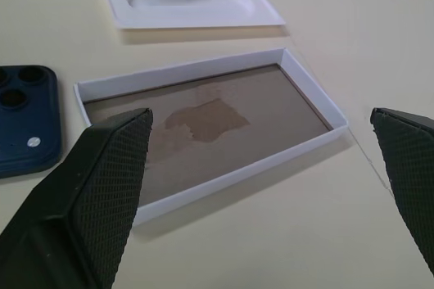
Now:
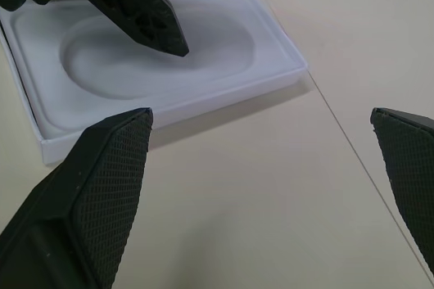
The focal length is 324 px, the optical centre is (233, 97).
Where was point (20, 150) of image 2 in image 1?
hidden
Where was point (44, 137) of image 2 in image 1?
hidden
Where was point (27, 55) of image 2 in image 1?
hidden
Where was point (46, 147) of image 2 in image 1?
hidden
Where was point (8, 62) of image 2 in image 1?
hidden
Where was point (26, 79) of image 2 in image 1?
hidden
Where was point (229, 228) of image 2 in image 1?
out of view
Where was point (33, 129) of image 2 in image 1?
hidden
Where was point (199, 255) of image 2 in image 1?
out of view
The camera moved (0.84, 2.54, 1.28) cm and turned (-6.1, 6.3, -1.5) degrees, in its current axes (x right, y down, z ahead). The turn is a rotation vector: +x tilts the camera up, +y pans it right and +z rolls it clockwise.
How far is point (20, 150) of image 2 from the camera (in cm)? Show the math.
In image 1: hidden, so can't triangulate
Depth by eye ≈ 14.6 cm
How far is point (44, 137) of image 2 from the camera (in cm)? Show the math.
In image 1: hidden, so can't triangulate
Depth by eye ≈ 15.0 cm
